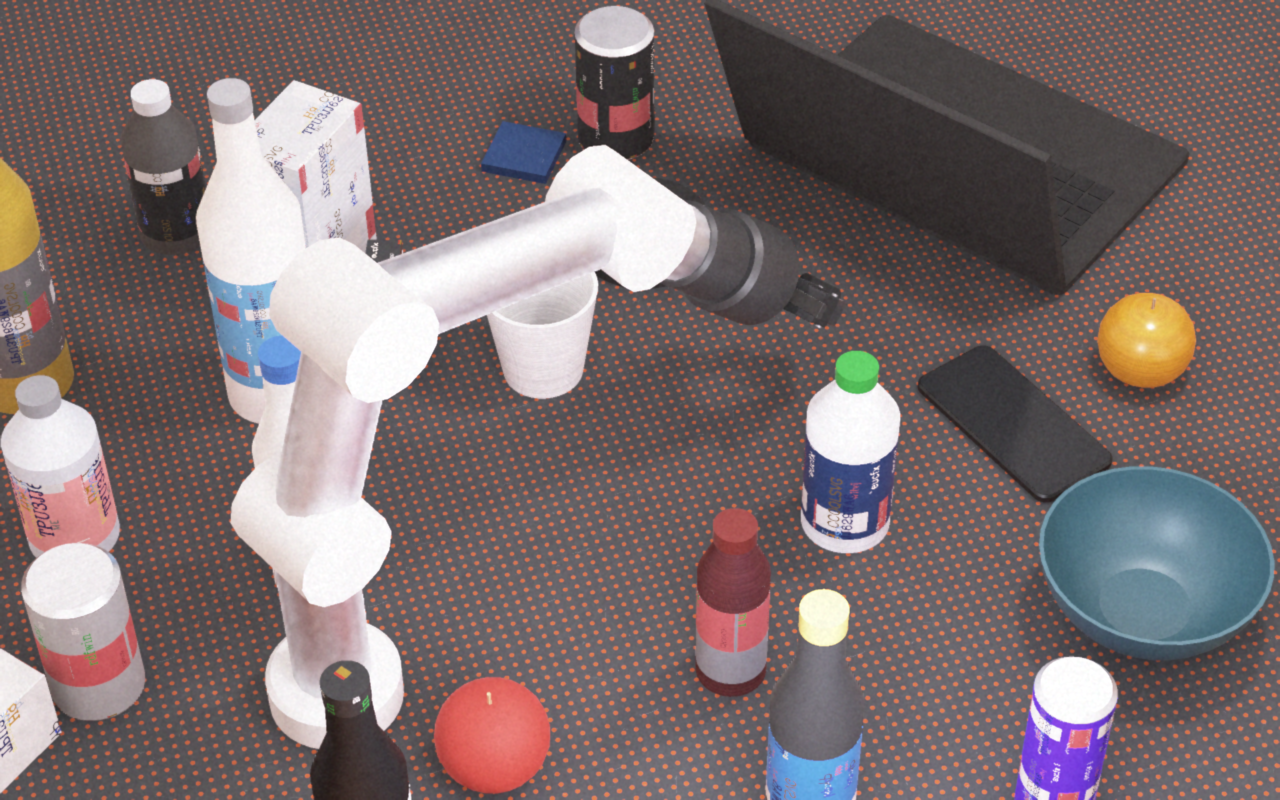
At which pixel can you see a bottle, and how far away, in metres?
(816, 710), 1.574 metres

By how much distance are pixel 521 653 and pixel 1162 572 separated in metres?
0.471

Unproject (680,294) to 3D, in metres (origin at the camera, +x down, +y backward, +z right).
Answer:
(-0.086, -2.057, 0.033)

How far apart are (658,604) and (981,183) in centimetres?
42.7

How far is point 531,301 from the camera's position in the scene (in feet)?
6.533

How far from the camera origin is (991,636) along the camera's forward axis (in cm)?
181.3

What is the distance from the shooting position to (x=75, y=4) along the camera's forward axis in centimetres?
232.6

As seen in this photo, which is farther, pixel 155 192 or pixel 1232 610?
pixel 155 192

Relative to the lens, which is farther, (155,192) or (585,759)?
(155,192)

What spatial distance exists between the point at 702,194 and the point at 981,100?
0.268 m

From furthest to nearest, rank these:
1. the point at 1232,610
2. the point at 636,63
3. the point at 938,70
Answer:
the point at 938,70
the point at 636,63
the point at 1232,610

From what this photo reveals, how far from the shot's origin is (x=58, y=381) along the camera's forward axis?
6.462ft

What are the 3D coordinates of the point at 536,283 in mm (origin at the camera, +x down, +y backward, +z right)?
(-76, -1647, -67)

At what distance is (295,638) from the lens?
1.696m

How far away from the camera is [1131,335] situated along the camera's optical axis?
6.355 ft

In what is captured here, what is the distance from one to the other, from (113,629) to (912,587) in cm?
57.1

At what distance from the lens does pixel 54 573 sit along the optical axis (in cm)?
170.1

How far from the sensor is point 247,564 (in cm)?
186.4
